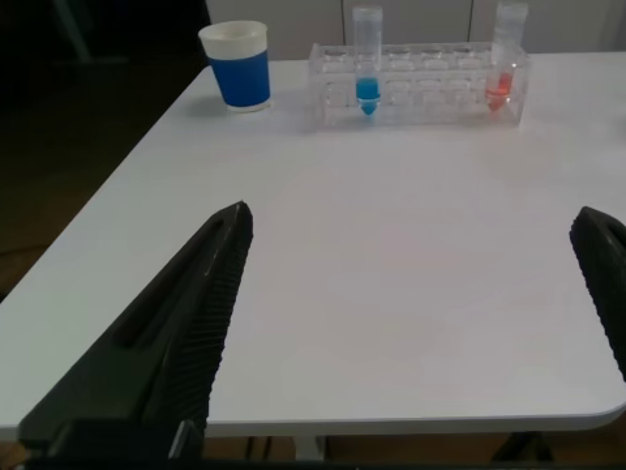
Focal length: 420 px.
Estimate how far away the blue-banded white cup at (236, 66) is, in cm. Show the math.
Physical size ≈ 6.1 cm
Opposite edges: (213, 67), (266, 65)
Size in the image = sqrt((266 - 213)^2 + (67 - 65)^2) = 53 px
Distance = focal length * physical size / size in the image = 420 * 6.1 / 53 = 48.3 cm
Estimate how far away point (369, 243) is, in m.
0.338
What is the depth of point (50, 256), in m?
0.338
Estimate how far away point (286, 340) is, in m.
0.270
